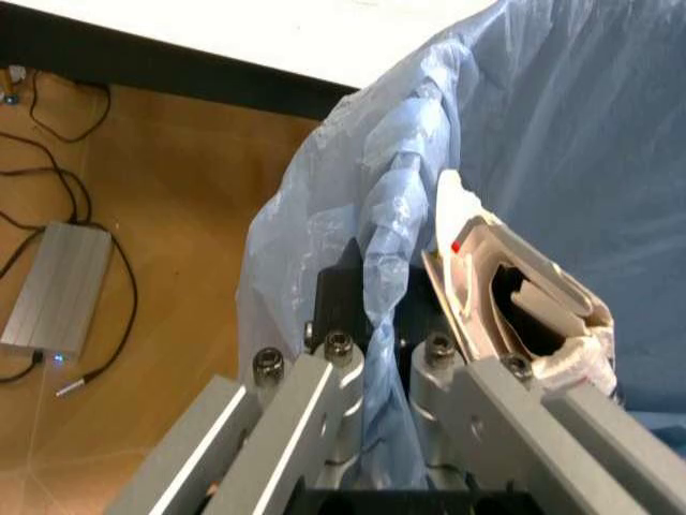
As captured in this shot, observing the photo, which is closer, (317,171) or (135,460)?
(317,171)

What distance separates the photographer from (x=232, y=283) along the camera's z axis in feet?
3.241

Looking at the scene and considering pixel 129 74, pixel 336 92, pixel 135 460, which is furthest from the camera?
pixel 135 460

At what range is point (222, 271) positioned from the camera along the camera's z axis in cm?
99.1

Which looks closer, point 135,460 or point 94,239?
point 135,460

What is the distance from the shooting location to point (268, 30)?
0.265 metres

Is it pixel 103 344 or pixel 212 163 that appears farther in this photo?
pixel 212 163

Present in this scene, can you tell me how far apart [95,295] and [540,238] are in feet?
3.059

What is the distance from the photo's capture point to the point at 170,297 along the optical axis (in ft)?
2.962

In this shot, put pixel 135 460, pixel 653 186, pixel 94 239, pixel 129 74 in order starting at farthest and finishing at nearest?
pixel 94 239
pixel 135 460
pixel 129 74
pixel 653 186

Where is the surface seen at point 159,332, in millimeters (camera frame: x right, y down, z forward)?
(-451, 129, 856)

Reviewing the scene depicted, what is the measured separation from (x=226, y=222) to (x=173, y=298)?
24.6cm

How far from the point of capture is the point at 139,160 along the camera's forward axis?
1037 mm

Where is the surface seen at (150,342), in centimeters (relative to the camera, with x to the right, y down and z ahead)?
(-46.3, 14.6, 83.9)

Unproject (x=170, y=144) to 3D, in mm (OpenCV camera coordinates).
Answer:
(-546, -286, 1108)

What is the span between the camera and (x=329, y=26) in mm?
301

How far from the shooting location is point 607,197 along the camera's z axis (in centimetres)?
18.0

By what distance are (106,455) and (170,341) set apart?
0.219 m

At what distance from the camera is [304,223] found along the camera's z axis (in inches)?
5.18

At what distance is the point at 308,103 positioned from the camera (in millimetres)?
286

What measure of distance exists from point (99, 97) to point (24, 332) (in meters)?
0.619

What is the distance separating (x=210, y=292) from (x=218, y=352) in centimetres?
13.3

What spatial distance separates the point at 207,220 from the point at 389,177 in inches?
40.74
